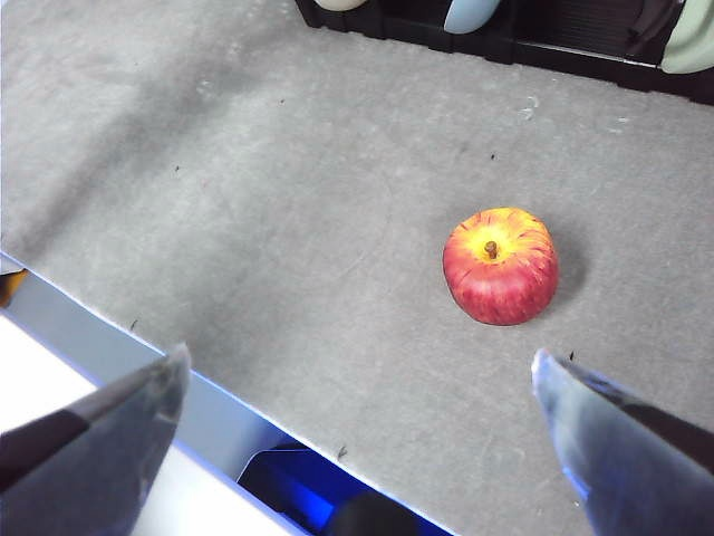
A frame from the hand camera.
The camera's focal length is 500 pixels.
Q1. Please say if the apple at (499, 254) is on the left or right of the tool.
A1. Right

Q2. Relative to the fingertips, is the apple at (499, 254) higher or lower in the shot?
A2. Higher

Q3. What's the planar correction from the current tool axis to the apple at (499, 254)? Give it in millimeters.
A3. Right by 81 mm / down by 30 mm

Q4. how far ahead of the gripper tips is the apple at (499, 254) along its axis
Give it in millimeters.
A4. Around 169 mm

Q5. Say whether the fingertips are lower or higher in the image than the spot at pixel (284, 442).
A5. Higher

